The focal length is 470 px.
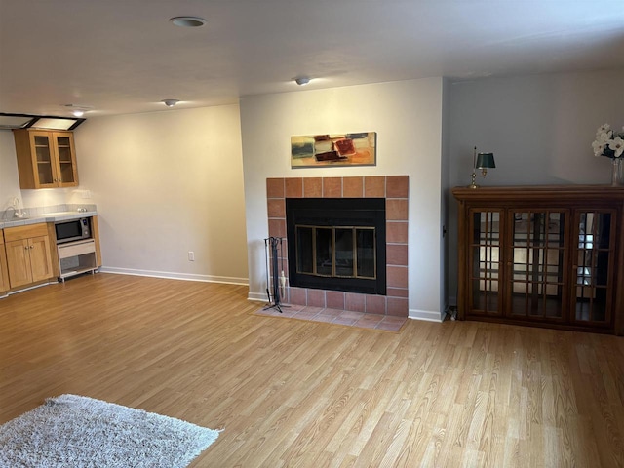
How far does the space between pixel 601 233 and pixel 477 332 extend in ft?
4.26

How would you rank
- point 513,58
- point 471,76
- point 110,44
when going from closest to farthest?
point 110,44 < point 513,58 < point 471,76

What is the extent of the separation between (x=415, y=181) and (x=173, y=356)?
2.60m

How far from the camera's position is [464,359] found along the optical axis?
3531 millimetres

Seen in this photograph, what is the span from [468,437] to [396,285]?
206 centimetres

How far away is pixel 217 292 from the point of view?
559cm

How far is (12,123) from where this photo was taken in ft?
19.2

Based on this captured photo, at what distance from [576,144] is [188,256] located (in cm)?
460

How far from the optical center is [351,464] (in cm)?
234

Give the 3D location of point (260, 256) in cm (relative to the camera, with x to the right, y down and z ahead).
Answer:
(-56, 25, 511)

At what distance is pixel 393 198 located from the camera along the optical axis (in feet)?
14.4

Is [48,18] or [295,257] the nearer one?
[48,18]

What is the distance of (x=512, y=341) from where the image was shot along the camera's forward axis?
3.83m

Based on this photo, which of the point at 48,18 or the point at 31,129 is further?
the point at 31,129

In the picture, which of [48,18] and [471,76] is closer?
[48,18]

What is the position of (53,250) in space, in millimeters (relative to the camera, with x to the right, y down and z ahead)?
(-3441, 214, 6195)

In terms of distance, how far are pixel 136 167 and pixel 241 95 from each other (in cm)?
233

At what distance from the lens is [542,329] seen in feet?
13.4

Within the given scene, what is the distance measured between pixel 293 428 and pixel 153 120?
4646 mm

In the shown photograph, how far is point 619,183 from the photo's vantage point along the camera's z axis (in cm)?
400

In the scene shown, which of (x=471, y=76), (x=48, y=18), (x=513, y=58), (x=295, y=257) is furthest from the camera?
(x=295, y=257)

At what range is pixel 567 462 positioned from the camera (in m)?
2.30

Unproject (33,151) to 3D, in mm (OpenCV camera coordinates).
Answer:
(-3653, -1081, 6117)
